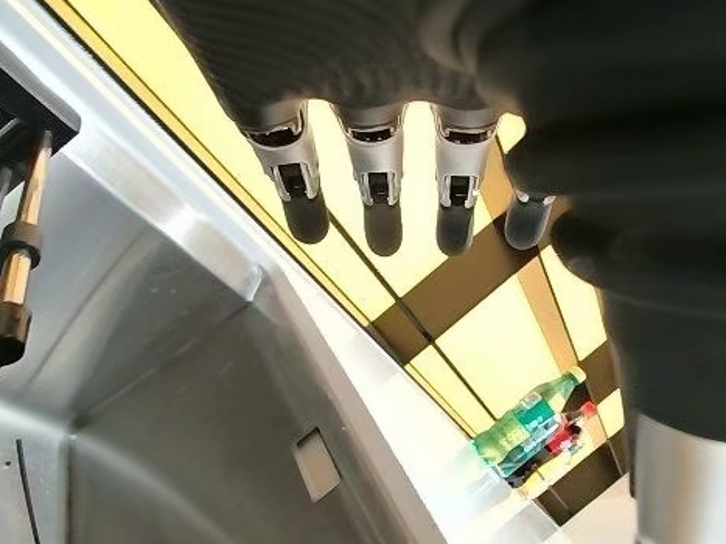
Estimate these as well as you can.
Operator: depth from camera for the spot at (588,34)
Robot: 54 millimeters
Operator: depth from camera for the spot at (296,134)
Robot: 132 millimeters
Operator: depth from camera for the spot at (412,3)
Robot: 69 millimeters
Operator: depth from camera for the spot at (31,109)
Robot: 312 millimeters
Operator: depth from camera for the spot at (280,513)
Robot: 303 millimeters
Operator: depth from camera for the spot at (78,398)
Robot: 460 millimeters
